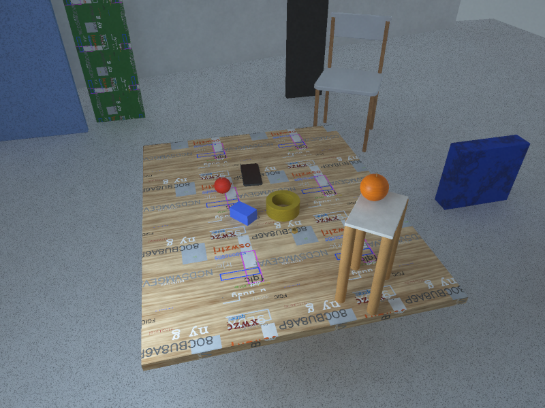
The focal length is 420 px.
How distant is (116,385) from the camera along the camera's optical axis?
1.630m

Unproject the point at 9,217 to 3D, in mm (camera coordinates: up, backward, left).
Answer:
(-82, -2461, 1552)

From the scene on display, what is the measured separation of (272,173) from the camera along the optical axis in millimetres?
1632

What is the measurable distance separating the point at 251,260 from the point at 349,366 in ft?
2.495

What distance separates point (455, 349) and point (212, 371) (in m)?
1.014

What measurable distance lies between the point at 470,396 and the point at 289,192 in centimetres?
105.1

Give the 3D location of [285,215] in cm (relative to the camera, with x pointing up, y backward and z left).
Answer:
(-3.7, -137.8, -4.4)

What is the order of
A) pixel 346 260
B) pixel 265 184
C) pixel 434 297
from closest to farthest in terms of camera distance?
pixel 346 260
pixel 434 297
pixel 265 184

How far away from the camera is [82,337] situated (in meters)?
1.803

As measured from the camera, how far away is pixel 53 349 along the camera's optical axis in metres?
1.758

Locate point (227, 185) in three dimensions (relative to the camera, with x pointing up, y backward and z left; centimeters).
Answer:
(6.5, -149.4, 16.0)

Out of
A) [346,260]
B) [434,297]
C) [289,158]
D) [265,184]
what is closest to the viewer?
[346,260]

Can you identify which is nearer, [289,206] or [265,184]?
[289,206]

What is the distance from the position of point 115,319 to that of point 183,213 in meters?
0.776

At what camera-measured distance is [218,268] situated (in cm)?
122.0

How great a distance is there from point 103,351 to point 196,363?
39.9cm

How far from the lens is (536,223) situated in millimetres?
2418

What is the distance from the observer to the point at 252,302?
112.1 cm

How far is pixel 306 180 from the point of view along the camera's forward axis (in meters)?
1.590

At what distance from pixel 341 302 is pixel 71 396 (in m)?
1.167

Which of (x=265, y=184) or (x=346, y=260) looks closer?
(x=346, y=260)

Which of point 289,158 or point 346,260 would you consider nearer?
point 346,260

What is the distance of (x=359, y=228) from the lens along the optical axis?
943 mm
